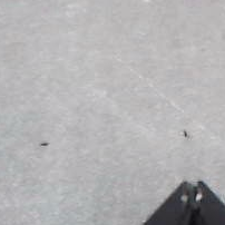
Q1. checking depth order, the point at x=112, y=223 or the point at x=213, y=54 nearer the camera?
A1. point at x=112, y=223

Q2. Depth to the point at x=88, y=6, please. In cm, please.
A2. 35.6

Q3. How far off is the point at x=76, y=140 from whoever took this picture in cm?
A3. 26.3

Q4. Please determine how far apart the point at x=112, y=223 and the point at x=192, y=134 are. In cm, please.
A4. 6.2

Q5. From where the camera stands, is the point at x=140, y=76 or the point at x=192, y=134 closer?
A5. point at x=192, y=134

Q6. Depth to the point at x=163, y=94, please. In cm, please.
A6. 28.0

Q7. Give the 3D distance separating the point at x=76, y=140 and the point at x=213, y=54. In cm, please.
A7. 10.0

